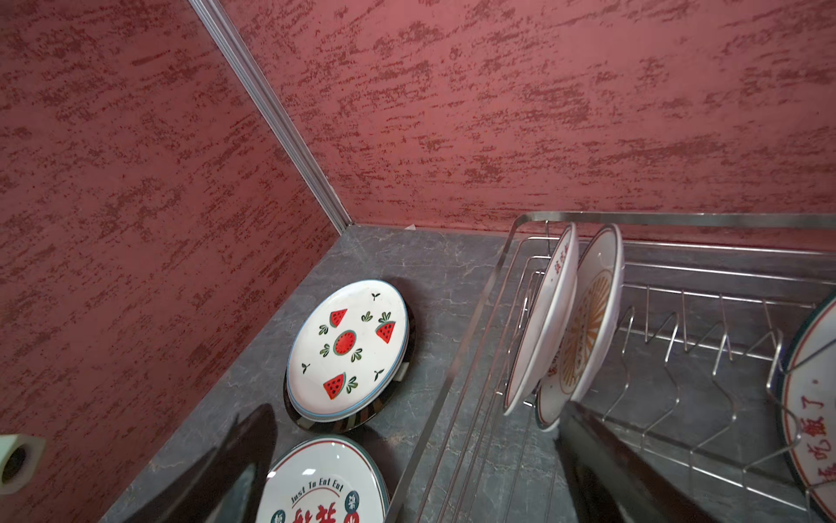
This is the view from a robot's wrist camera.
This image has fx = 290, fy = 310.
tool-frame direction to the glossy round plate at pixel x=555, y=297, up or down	Down
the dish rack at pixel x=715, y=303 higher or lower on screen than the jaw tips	Higher
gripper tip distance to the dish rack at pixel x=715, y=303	41.0 cm
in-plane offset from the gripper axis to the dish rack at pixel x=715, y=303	Right 33.7 cm, down 10.3 cm
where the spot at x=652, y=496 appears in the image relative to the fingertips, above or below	Below
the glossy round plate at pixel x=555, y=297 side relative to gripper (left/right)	Right
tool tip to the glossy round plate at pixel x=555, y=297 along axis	11.2 cm
